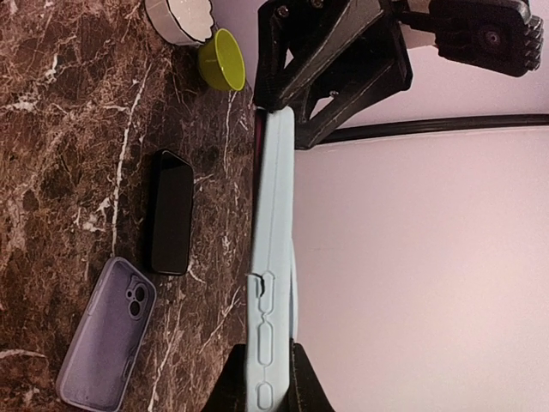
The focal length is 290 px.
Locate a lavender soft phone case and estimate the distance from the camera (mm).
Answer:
(107, 335), 233 mm

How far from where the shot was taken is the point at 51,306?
0.186 meters

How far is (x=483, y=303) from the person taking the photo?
52.7cm

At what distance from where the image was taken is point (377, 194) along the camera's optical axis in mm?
749

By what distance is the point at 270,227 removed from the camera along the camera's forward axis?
87 mm

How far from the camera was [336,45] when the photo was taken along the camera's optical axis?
0.109 meters

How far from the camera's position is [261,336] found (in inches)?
2.75

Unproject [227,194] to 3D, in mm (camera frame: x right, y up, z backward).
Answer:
(-69, 21, -523)

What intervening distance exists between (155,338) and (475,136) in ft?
3.112

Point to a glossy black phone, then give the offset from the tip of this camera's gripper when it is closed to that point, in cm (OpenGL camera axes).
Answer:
(172, 213), offset (-11.5, 4.3, -25.5)

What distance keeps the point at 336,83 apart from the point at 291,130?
2.62 inches

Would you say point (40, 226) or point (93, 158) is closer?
point (40, 226)

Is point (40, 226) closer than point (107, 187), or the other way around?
point (40, 226)

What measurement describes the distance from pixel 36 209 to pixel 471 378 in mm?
789

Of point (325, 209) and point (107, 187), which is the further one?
point (325, 209)

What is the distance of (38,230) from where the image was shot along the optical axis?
7.31 inches

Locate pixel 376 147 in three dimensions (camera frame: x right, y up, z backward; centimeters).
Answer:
(32.6, 17.5, -82.1)

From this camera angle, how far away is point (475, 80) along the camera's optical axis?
61.5cm

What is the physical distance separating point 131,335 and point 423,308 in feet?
1.963
